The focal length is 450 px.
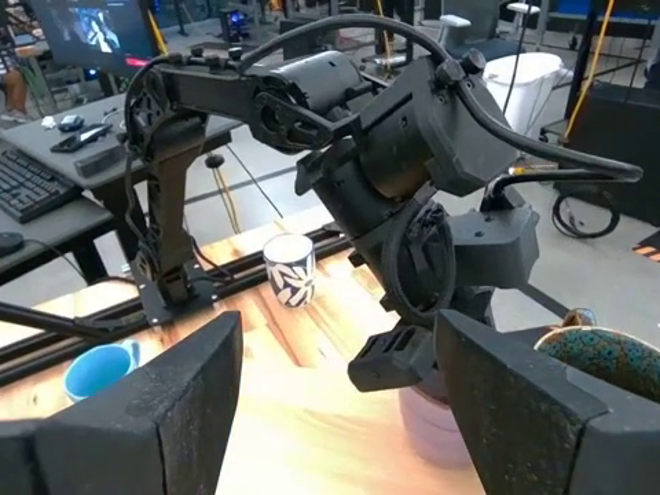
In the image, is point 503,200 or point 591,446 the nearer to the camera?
point 591,446

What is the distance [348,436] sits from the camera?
0.416 metres

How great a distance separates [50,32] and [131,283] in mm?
858

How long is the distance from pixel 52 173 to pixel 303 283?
0.791m

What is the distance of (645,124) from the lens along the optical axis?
2.151m

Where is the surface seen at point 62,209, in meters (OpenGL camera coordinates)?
(-0.630, 0.089, -1.007)

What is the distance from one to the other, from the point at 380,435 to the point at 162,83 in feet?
1.268

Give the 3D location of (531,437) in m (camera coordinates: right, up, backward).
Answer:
(0.031, -0.030, -0.071)

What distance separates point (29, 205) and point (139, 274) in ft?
1.287

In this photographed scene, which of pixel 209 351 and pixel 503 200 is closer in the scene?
pixel 209 351

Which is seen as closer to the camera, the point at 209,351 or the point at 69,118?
the point at 209,351

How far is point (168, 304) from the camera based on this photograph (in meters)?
0.758

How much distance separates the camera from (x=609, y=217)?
7.770ft

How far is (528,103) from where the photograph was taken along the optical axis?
2.736 meters

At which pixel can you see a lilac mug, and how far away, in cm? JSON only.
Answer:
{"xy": [428, 411], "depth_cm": 34.4}

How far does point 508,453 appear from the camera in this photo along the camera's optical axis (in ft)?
0.255

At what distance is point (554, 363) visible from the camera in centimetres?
7.9

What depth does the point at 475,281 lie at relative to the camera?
0.978 feet
